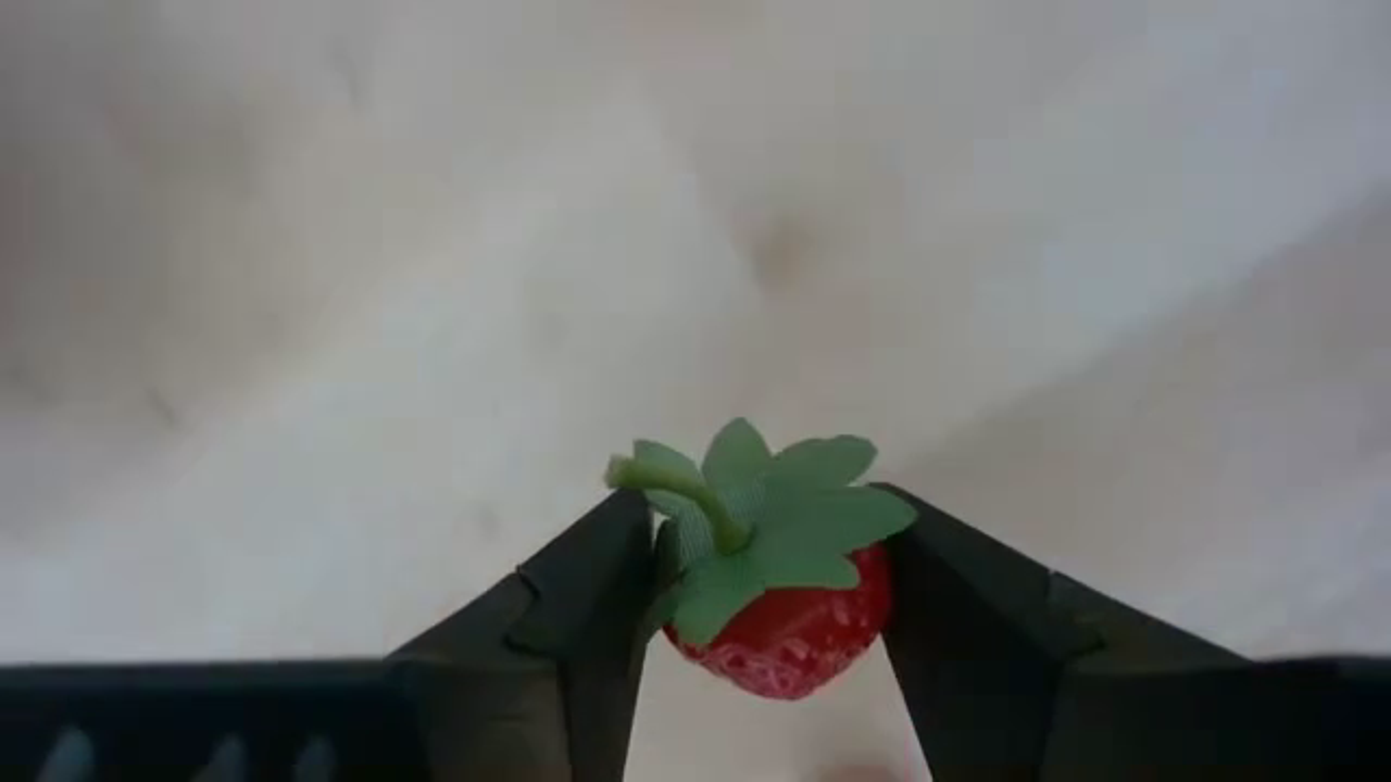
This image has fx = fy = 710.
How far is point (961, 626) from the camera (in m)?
0.075
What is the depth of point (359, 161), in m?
0.150
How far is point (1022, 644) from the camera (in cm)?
6.3
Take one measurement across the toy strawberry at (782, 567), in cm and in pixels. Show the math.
True span ~ 4.2 cm
Edges: (736, 420), (819, 686)
Apparent span = sqrt((819 - 736)**2 + (686 - 420)**2) = 279 px
